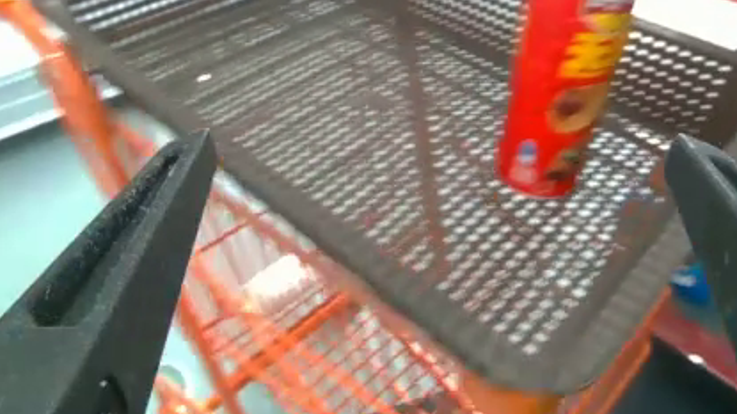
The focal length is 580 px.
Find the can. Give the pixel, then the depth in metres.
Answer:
(576, 45), 0.335 metres

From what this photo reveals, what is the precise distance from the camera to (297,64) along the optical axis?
21.87 inches

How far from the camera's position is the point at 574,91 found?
359 mm

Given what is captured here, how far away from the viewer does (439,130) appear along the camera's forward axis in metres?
0.49

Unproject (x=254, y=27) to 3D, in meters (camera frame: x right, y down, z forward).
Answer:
(-0.117, -0.186, 0.601)

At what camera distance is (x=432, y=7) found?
0.60 metres

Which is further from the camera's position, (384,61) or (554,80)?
(384,61)

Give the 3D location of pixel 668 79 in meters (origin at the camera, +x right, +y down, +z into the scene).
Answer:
(0.247, -0.105, 0.463)

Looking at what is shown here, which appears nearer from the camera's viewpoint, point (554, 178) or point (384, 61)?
point (554, 178)

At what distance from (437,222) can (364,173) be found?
0.07 meters

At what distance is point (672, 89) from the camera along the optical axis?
1.522 feet

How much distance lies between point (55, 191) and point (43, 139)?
0.18 m

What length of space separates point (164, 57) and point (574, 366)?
469mm

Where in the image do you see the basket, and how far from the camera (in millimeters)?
(270, 89), 528 millimeters

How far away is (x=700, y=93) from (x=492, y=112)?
166mm

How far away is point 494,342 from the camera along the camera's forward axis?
260mm

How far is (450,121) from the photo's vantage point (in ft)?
1.63

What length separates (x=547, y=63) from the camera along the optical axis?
0.35m

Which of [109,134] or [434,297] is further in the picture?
[109,134]
